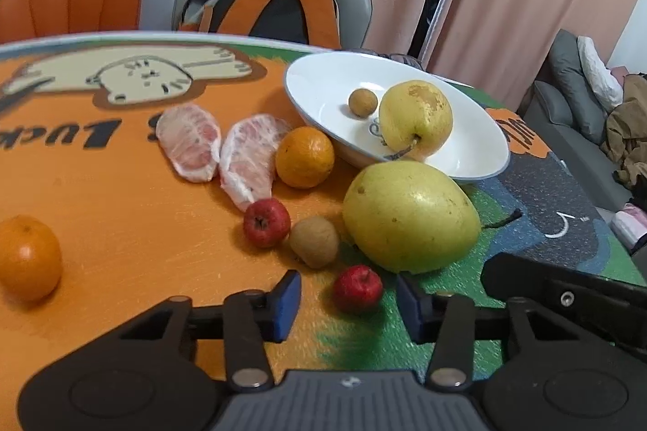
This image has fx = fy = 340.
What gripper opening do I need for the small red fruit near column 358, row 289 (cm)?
2.5 centimetres.
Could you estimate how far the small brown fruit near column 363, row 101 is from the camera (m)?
0.295 metres.
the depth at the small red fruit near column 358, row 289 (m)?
0.158 metres.
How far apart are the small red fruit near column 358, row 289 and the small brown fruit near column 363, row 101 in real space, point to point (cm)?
18.9 centimetres.
